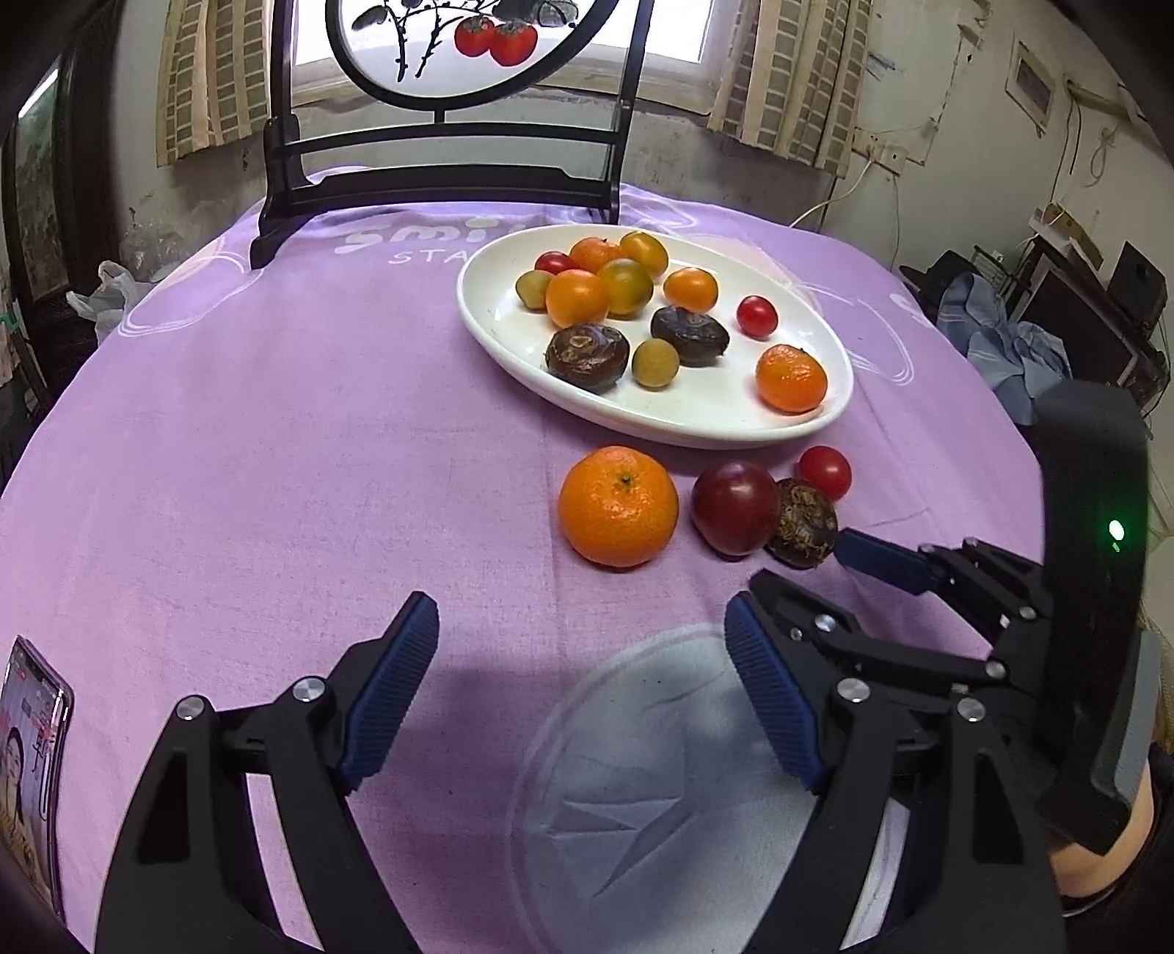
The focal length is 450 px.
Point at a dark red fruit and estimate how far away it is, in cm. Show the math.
Location: (735, 498)
Edge pixels: (736, 461), (736, 556)
Apparent size = 556 - 461 = 95 px
Actual size ≈ 3.8 cm
Distance from the camera = focal length · actual size / apparent size = 450 · 3.8 / 95 = 18.0 cm
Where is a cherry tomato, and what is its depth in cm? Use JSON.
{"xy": [825, 468], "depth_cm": 20.0}
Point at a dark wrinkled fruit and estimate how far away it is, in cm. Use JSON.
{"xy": [698, 339], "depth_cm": 24.6}
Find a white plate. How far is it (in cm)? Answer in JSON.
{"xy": [706, 405], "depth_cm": 23.8}
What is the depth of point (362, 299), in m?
0.271
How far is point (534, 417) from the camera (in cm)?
22.0
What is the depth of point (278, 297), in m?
0.267
